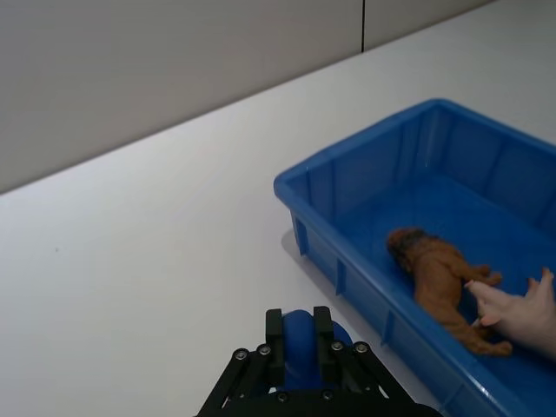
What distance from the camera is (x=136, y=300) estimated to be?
262 millimetres

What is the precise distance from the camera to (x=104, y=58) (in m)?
0.370

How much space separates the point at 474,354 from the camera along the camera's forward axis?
19.9 cm

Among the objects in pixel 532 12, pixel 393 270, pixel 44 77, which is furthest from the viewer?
pixel 532 12

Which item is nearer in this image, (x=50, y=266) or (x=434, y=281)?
(x=434, y=281)

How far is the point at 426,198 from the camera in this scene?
0.984 ft

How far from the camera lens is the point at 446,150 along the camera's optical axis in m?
0.303

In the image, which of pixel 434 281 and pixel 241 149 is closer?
pixel 434 281

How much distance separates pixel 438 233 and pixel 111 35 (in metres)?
0.378

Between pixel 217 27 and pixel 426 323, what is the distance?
1.331 ft

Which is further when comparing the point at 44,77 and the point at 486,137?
the point at 44,77

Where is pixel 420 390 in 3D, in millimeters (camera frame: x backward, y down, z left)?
(-194, 107, -80)

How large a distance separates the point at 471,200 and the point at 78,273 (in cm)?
34.0

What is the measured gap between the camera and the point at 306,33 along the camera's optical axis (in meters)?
0.488

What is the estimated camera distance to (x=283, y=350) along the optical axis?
15.4 cm

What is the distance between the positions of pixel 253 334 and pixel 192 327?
0.044 metres

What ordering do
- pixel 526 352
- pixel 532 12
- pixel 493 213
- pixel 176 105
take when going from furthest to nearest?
pixel 532 12 > pixel 176 105 > pixel 493 213 > pixel 526 352

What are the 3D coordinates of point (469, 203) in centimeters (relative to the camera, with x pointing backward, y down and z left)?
(-29.0, 0.0, -16.2)

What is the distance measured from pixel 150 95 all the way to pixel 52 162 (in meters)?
0.139

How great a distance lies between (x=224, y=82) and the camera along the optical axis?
0.463 m

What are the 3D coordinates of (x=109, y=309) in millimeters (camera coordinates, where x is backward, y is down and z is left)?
(-258, 81, 129)

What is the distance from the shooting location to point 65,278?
0.283m

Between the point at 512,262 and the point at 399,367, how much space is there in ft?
0.388
